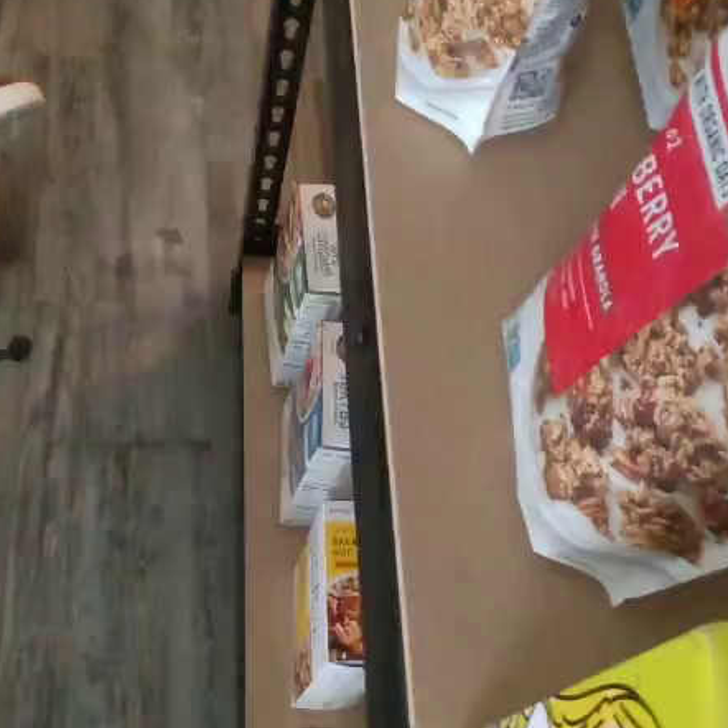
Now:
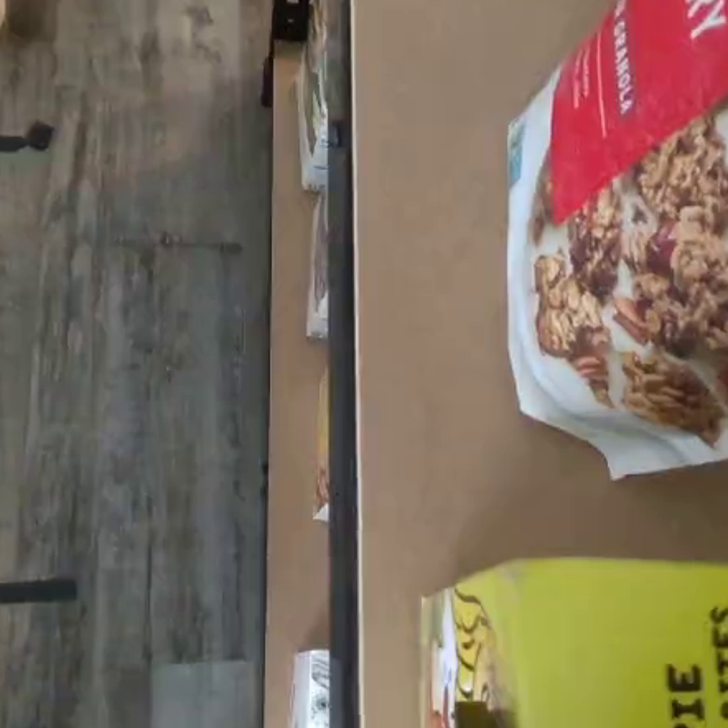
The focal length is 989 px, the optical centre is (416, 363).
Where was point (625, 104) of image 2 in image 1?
[605, 304]
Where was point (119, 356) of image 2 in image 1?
[94, 555]
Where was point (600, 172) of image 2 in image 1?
[590, 354]
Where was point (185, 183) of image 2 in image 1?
[158, 386]
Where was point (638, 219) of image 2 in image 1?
[625, 388]
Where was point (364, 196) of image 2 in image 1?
[393, 382]
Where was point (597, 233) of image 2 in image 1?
[592, 400]
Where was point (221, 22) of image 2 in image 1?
[190, 241]
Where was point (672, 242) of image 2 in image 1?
[654, 403]
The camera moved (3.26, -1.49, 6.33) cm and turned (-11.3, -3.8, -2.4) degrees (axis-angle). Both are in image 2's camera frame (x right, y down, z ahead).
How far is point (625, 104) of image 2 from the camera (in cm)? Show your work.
Same point in image 1: (605, 304)
Lens distortion: small
With the camera's turn undone = (605, 304) rotated by (11.3, 3.8, 2.4) degrees = (688, 111)
Parallax in x = 688 - 625 = 63 px
Pixels from centre = 688 - 416 = 272 px
Depth = (focal length * move right - pixels from centre * move ahead) / parallax = (989 * 3.26 - 272 * 6.33) / 63 = (3224.14 - 1721.76) / 63 = 1502.38 / 63 = 23.8 cm
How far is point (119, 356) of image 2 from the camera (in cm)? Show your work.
Same point in image 1: (94, 555)
Lens distortion: small
With the camera's turn undone = (94, 555) rotated by (11.3, 3.8, 2.4) degrees = (167, 344)
Parallax in x = 167 - 119 = 48 px
Pixels from centre = 167 - 416 = -249 px
Depth = (focal length * move right - pixels from centre * move ahead) / parallax = (989 * 3.26 - (-249) * 6.33) / 48 = (3224.14 - (-1576.17)) / 48 = 4800.31 / 48 = 100.0 cm
